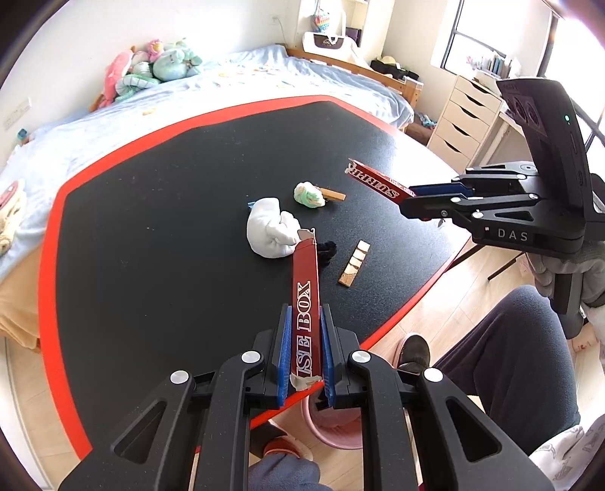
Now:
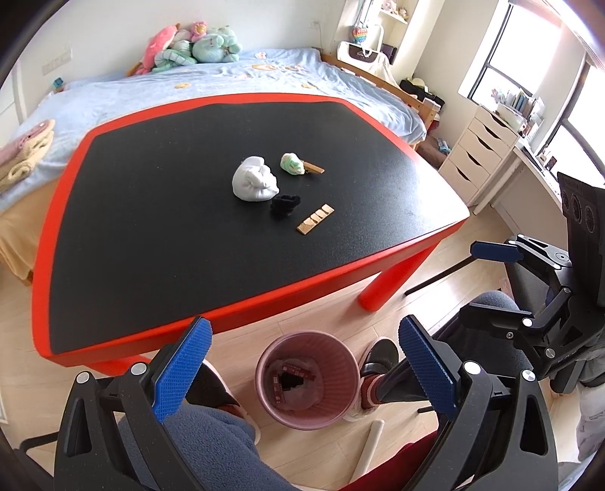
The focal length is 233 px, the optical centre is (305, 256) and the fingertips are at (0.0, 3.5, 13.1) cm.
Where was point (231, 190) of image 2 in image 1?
[249, 247]
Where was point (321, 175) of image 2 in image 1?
[344, 201]
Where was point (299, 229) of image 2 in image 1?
[341, 282]
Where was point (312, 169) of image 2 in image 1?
[332, 196]
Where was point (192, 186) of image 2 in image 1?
[199, 247]
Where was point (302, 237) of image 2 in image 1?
[347, 291]
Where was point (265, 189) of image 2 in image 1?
[295, 245]
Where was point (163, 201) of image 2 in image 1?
[170, 275]
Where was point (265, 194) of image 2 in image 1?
[294, 248]
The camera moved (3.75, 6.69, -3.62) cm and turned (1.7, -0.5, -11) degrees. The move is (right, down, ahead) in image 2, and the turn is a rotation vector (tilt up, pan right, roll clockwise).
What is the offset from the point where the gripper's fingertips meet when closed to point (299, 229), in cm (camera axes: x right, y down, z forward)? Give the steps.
Match in image 1: (341, 282)
Lens distortion: small
With the camera's turn undone = (341, 282) rotated by (-1.7, 0.5, 11) degrees = (337, 296)
Parallax in y = 296 - 229 = 67 px
Pixels from centre = 296 - 256 = 40 px
Depth = (focal length * move down - pixels from centre * move ahead) / parallax = (233 * 6.69 - 40 * (-3.62)) / 67 = (1558.77 - (-144.8)) / 67 = 1703.57 / 67 = 25.4 cm
Right of the camera = (x - centre x) * depth / focal length = (299 - 305) * 25.4 / 233 = -0.7 cm
Down from the camera = (y - centre y) * depth / focal length = (229 - 256) * 25.4 / 233 = -2.9 cm
From the fingertips = (right, down, depth) - fingertips = (-0.7, -2.9, 25.4) - (0.0, 3.5, 13.1) = (-0.7, -6.4, 12.3) cm
If I closed now, would that point be between the fingertips? no
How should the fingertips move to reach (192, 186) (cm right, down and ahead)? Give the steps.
Match in image 1: (199, 247)
Lens distortion: too large to triangulate
Depth by eye ~ 26.1 cm
Right of the camera ~ -14.3 cm
Down from the camera ~ -8.8 cm
From the fingertips = (right, down, depth) - fingertips = (-14.3, -8.8, 26.1) - (0.0, 3.5, 13.1) = (-14.3, -12.3, 13.0) cm
If I closed now, would that point be between the fingertips? no
